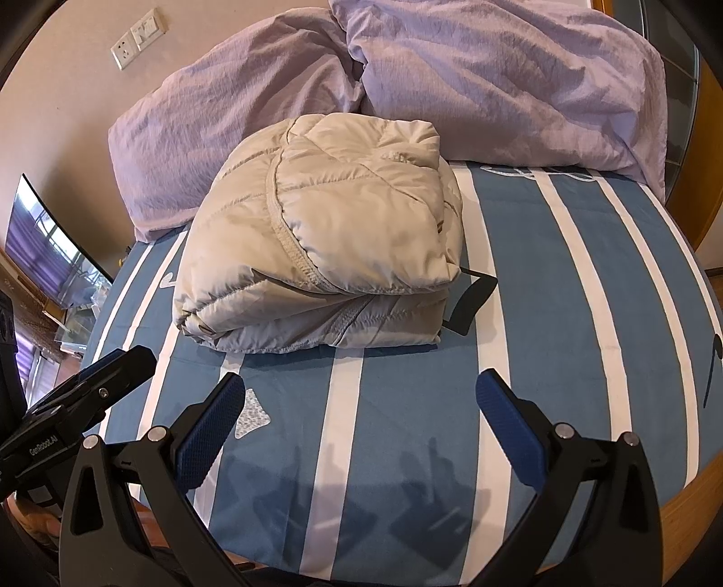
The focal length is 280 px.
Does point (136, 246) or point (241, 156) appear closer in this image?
point (241, 156)

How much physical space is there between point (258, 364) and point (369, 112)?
0.395 m

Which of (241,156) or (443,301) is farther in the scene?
(241,156)

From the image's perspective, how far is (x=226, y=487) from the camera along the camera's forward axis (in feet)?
0.641

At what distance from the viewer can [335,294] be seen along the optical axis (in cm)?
19.5

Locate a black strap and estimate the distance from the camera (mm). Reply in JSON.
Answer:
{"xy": [472, 300], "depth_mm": 253}

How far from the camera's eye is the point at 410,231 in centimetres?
17.5

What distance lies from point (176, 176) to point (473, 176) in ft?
1.714

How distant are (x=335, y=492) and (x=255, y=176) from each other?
0.291 meters

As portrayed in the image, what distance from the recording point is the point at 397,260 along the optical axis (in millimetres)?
173

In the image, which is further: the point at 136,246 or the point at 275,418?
the point at 136,246

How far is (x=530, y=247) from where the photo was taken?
0.271 meters

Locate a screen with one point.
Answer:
(49, 252)

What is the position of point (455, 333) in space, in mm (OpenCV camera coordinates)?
(84, 36, 239)

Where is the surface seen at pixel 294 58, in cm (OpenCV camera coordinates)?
(-10.5, -36.8, 31.1)

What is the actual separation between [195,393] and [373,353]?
20.9cm

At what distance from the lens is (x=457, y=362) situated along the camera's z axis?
22.4cm

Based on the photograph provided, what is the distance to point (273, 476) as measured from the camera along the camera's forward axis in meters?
0.198

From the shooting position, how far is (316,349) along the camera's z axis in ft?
0.862
